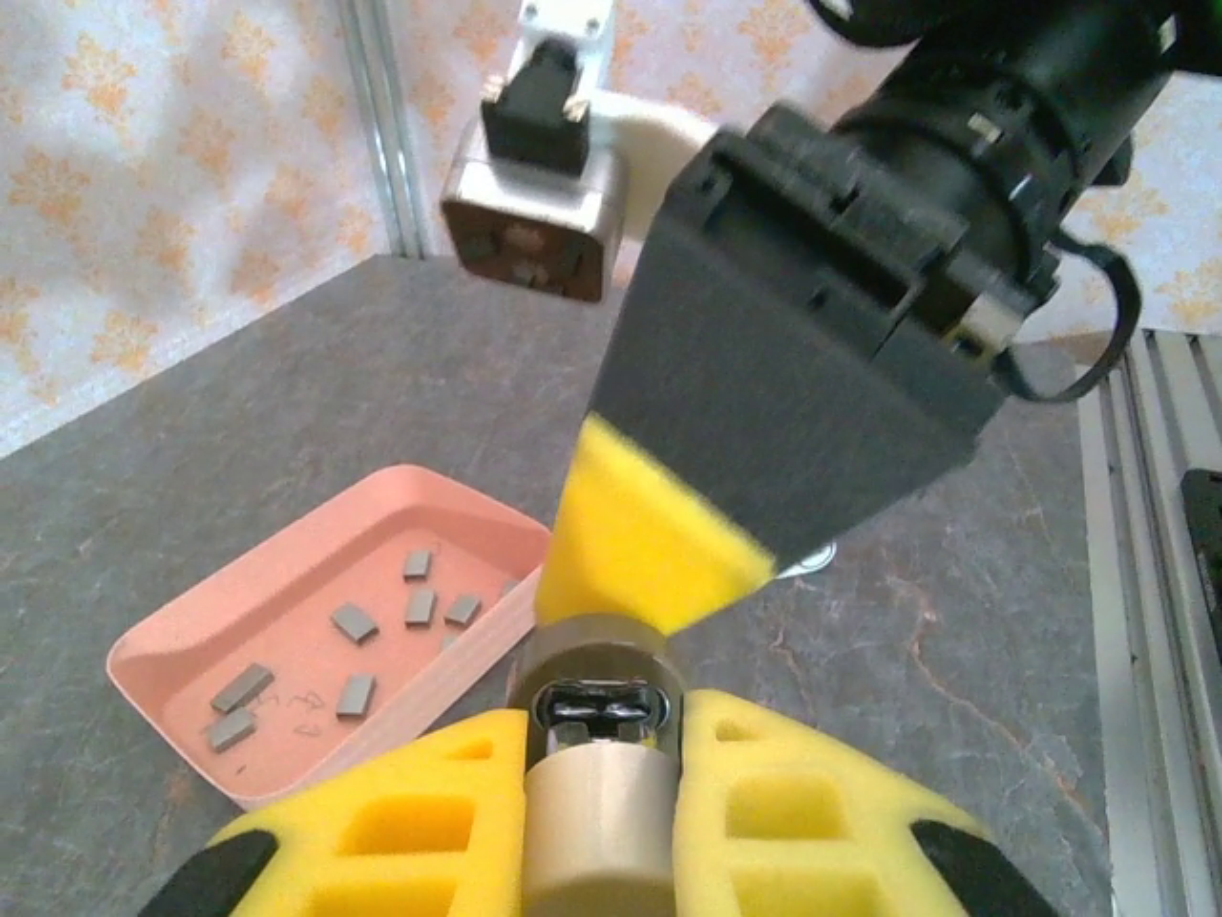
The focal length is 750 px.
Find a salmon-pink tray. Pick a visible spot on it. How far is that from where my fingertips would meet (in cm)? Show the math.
Where the fingertips would meet: pixel (611, 738), depth ≈ 9.4 cm
Salmon-pink tray: pixel (260, 610), depth ≈ 38.8 cm
Ahead = object depth − fingertip depth = 38.8 − 9.4 = 29.4 cm
Right of the fingertips ≈ -17.8 cm
Down from the fingertips ≈ 4.3 cm
Distance = √(ahead² + right² + down²) = √(29.4² + (-17.8)² + 4.3²) = 34.6 cm
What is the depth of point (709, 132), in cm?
16.1
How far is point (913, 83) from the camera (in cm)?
17.2
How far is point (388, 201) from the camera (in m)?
0.84
